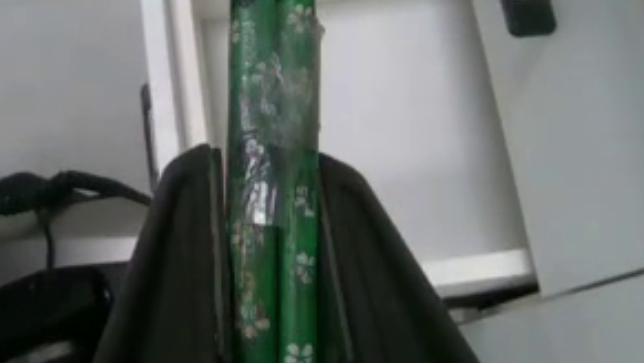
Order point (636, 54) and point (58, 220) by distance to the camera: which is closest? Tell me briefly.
Measured from the camera, the closer of point (636, 54) and point (58, 220) is point (636, 54).
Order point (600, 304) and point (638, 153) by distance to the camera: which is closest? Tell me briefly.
Measured from the camera, the closer of point (600, 304) and point (638, 153) is point (638, 153).
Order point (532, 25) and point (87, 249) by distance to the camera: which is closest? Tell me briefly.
Measured from the camera, the closer of point (532, 25) and point (87, 249) is point (532, 25).
